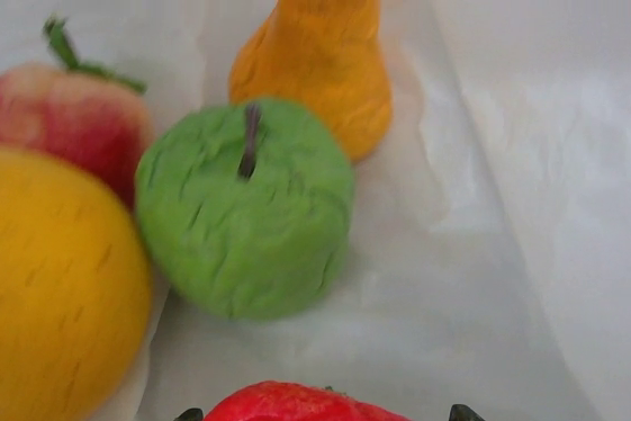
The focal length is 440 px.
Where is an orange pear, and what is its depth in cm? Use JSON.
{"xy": [318, 68], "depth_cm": 16.1}
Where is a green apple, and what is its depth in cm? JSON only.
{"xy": [246, 207], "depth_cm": 11.9}
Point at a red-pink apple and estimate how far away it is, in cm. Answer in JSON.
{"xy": [60, 113], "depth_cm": 14.9}
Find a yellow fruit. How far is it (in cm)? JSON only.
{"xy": [32, 297], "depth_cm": 9.6}
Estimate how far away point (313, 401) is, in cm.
7.8
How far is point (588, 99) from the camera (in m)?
0.245
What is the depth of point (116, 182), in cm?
15.3
